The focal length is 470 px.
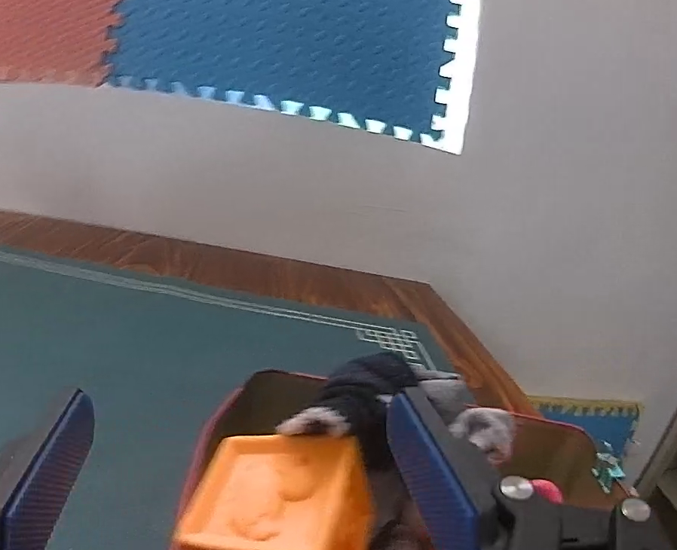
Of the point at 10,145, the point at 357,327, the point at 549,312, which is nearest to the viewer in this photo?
the point at 357,327

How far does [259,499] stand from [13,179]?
74.7 cm

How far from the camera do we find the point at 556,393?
91.7 cm

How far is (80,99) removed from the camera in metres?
0.619

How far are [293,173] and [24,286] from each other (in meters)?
0.435

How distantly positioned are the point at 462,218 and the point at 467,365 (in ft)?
1.102

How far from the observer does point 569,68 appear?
0.718 metres

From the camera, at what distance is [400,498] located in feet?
0.649

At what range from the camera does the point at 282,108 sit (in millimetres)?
695

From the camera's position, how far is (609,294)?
2.836 ft

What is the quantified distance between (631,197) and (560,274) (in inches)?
9.32

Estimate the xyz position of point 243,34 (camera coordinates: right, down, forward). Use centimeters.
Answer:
(-13.4, -38.3, 65.3)

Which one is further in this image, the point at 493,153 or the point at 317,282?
the point at 493,153

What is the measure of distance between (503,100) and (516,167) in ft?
0.381

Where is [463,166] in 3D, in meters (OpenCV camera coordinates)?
(0.213, -0.178, 0.742)

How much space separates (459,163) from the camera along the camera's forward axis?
0.741 metres

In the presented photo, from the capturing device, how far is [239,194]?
0.704 metres

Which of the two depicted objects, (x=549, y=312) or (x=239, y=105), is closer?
(x=239, y=105)

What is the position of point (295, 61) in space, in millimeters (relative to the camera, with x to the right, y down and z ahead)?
(-56, -337, 676)

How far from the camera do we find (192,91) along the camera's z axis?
0.668 meters

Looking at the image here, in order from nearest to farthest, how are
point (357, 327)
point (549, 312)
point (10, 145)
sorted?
point (357, 327), point (10, 145), point (549, 312)

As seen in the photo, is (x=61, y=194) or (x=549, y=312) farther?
(x=549, y=312)

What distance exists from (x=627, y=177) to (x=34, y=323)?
100.4 centimetres
